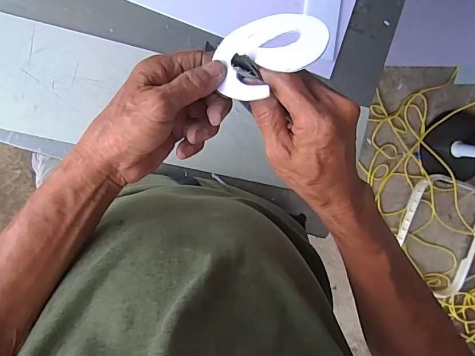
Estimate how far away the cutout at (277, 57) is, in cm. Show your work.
Endpoints: (217, 91), (315, 17)
True span ≈ 9.4 cm
Span in pixels = √((315 − 217)² + (91 − 17)²) = 123 px
Focal length ≈ 370 px
Depth = focal length × true span ÷ span in pixels = 370 × 9.4 ÷ 123 = 28.3 cm
